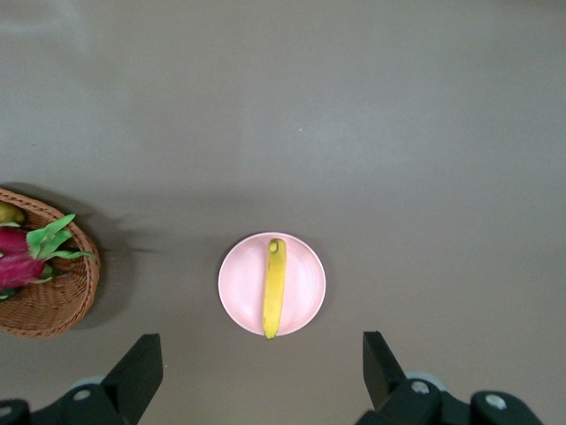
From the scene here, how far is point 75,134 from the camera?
24.20 inches

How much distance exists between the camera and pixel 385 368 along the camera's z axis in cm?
11.6

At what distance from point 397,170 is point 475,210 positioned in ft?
0.543

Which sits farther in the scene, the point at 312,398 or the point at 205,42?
the point at 312,398

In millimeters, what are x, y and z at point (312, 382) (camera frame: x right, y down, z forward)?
(55, 337, 679)

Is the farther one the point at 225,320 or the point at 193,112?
the point at 225,320

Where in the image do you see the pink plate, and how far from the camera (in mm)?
(305,283), 641 mm

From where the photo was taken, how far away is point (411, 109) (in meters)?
0.607

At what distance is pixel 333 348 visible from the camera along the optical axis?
669 millimetres

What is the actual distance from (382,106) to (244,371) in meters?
0.568

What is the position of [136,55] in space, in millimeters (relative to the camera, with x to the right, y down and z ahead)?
(-261, -279, 597)

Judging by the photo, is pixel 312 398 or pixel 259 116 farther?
pixel 312 398

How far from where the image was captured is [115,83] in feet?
1.979

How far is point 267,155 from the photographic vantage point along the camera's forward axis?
61.9 centimetres

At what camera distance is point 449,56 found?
23.42 inches

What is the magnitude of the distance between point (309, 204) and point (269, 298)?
0.613ft

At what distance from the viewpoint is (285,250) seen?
2.048 ft

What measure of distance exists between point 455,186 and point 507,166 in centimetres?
10.1
